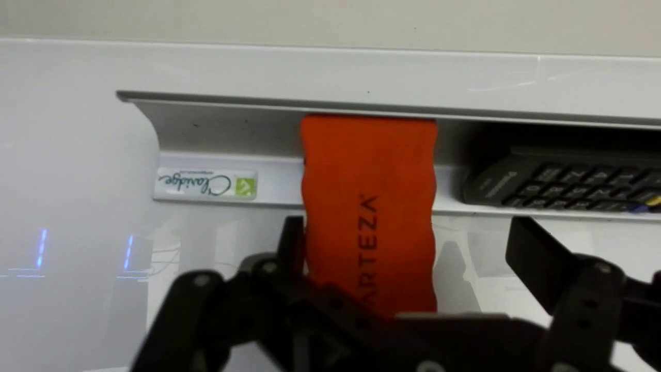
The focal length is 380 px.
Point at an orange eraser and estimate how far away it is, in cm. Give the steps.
Pixel: (368, 176)
Endpoints: (307, 215), (430, 216)
Size in the image = √((430 − 307)² + (216 − 215)²) = 123 px
Physical size ≈ 5.0 cm
Distance from the camera = focal length × physical size / size in the image = 380 × 5.0 / 123 = 15.4 cm
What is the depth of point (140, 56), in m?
0.216
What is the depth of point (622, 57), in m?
0.237
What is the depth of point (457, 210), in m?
0.197
